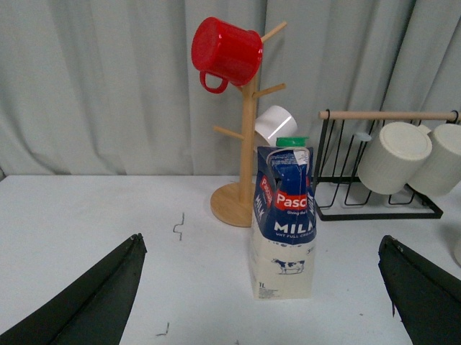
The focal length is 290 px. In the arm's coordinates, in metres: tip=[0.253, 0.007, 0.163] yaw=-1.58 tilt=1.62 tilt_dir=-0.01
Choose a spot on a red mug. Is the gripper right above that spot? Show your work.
Red mug: pixel (228, 48)
Spot straight below the gripper: below the image
Error right in the image ≈ -0.013 m
Error up in the image ≈ 0.294 m
Image right, in the arm's axes = (cos(yaw), sin(yaw)) = (cos(-1.58), sin(-1.58)) = (-0.009, -1.000)
Image up, in the arm's axes = (-sin(yaw), cos(yaw)) = (1.000, -0.009)
Move = error right · image right + error up · image up = -0.013 · (-0.009, -1.000) + 0.294 · (1.000, -0.009) = (0.294, 0.010) m
New position = tip + move = (0.253, 0.007) + (0.294, 0.010) = (0.547, 0.017) m
Distance to move = √(0.294² + 0.010²) = 0.294 m
Lined up (within 0.02 m)? 0.294 ≥ 0.02, so no
